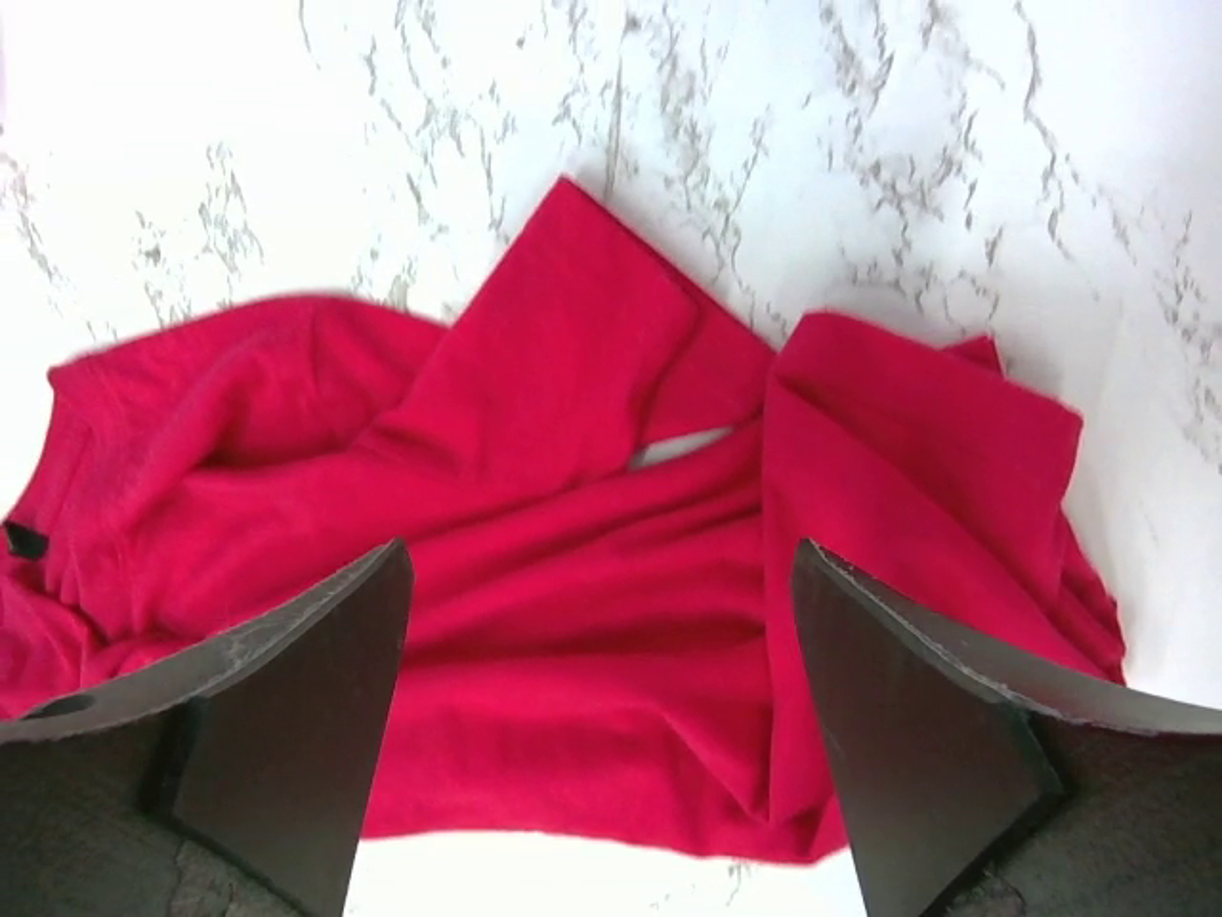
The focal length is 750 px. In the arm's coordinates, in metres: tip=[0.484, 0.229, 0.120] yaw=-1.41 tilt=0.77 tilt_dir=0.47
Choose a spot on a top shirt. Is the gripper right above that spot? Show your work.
Top shirt: at (604, 677)
Where the gripper would land: (686, 482)
Offset right in the picture ≈ -0.023 m
Offset up in the picture ≈ -0.062 m
Picture right, in the arm's axes = (cos(yaw), sin(yaw)) = (cos(-1.41), sin(-1.41)) = (0.160, -0.987)
Picture up, in the arm's axes = (-sin(yaw), cos(yaw)) = (0.987, 0.160)
Move = offset right × picture right + offset up × picture up = -0.023 × (0.160, -0.987) + (-0.062) × (0.987, 0.160) = (-0.065, 0.013) m
Goal = tip + move = (0.484, 0.229) + (-0.065, 0.013) = (0.419, 0.242) m
Length of the move = √((-0.065)² + 0.013²) = 0.066 m
Lined up (within 0.02 m)? 0.066 ≥ 0.02, so no
